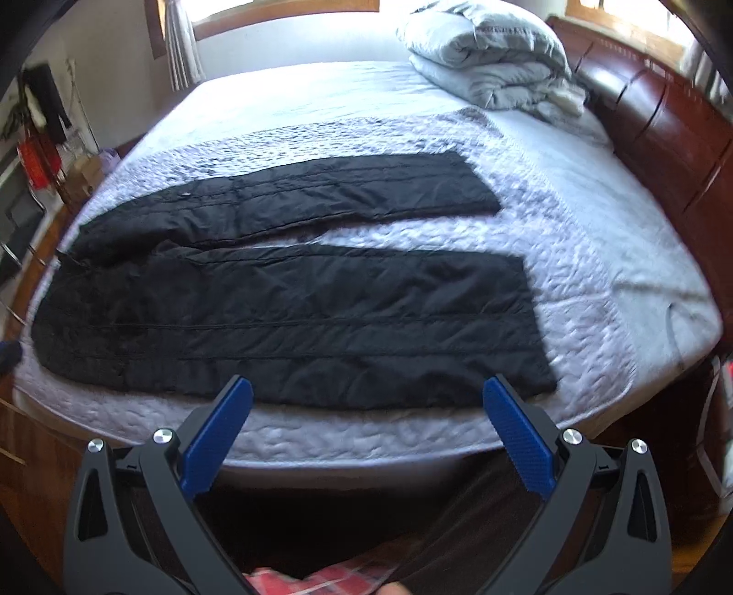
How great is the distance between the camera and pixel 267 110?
741 mm

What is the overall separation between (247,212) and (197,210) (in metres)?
0.101

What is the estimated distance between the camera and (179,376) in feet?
0.901

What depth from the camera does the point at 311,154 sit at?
55.3 cm

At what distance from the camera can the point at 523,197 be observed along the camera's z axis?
18.02 inches

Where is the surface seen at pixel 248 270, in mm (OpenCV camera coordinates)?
(-162, -42, 351)

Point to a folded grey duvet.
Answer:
(485, 50)

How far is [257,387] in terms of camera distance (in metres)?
0.279

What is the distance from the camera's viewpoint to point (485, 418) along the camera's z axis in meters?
0.270

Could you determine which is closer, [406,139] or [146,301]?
[146,301]

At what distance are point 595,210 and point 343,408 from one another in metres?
0.658

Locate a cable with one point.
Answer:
(668, 315)

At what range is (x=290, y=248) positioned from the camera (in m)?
0.369

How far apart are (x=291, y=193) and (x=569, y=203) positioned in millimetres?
563

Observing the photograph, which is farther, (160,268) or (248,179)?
(248,179)

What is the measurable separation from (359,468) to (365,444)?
0.028 m

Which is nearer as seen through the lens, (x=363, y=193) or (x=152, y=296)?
(x=152, y=296)

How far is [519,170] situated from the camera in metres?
0.513

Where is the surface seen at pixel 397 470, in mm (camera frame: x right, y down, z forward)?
(29, 178, 259)

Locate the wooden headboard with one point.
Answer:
[664,137]
